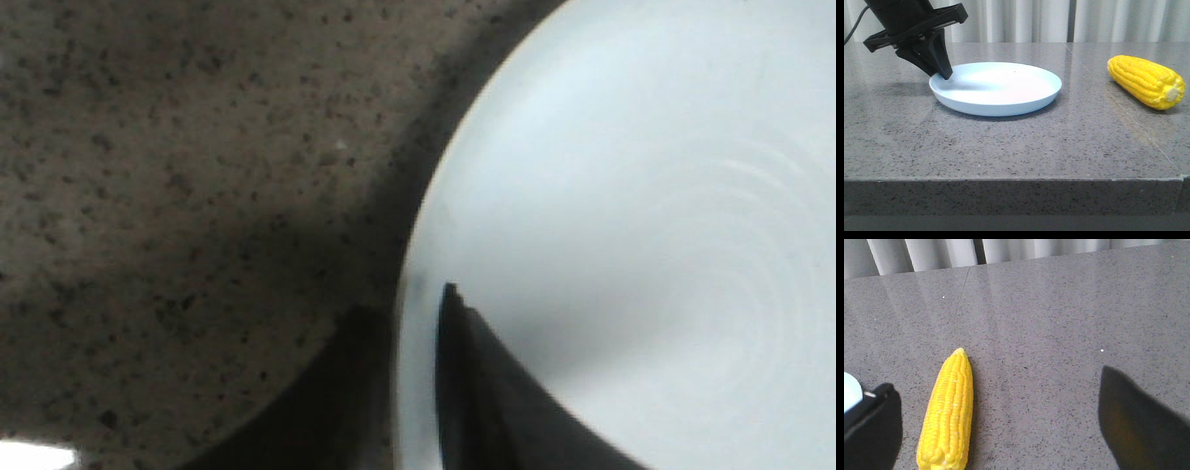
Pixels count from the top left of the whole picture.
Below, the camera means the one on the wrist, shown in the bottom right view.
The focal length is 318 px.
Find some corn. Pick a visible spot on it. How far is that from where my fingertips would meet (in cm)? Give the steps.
Where the fingertips would meet: pixel (1004, 403), depth ≈ 11.7 cm
Corn: pixel (948, 417), depth ≈ 31.5 cm
Ahead = object depth − fingertip depth = 31.5 − 11.7 = 19.8 cm
Right of the fingertips ≈ -5.0 cm
Down from the fingertips ≈ 6.8 cm
Distance = √(ahead² + right² + down²) = √(19.8² + (-5.0)² + 6.8²) = 21.5 cm
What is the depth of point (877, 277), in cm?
76.3
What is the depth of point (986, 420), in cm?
36.7
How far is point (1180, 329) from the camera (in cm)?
45.1
